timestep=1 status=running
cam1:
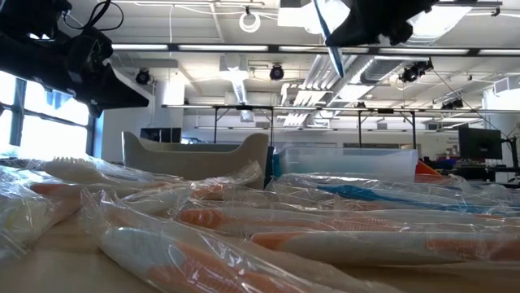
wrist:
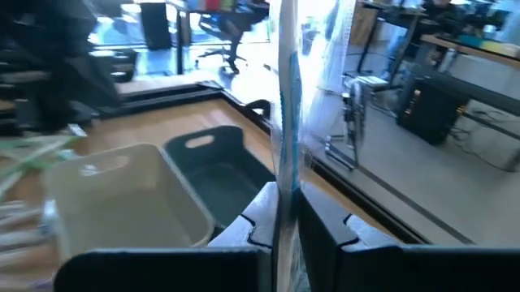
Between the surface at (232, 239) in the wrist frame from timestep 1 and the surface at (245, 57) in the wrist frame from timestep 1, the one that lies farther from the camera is the surface at (245, 57) in the wrist frame from timestep 1.
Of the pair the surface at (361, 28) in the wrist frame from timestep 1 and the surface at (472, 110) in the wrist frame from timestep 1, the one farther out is the surface at (361, 28) in the wrist frame from timestep 1.
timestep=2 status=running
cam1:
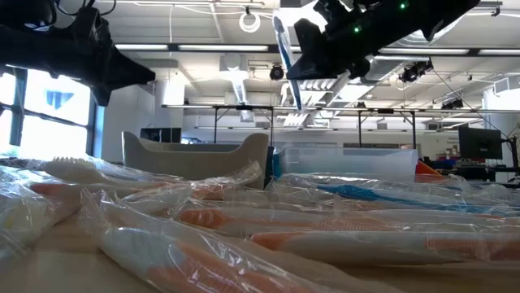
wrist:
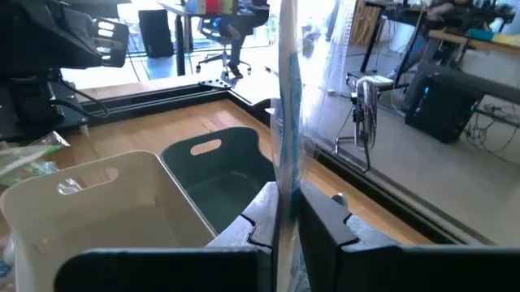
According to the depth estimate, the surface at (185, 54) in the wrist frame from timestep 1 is 295 centimetres from the camera.
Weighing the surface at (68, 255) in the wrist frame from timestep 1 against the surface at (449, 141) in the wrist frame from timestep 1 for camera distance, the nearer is the surface at (68, 255) in the wrist frame from timestep 1.
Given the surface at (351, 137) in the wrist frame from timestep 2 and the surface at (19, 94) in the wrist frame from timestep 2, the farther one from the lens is the surface at (351, 137) in the wrist frame from timestep 2.
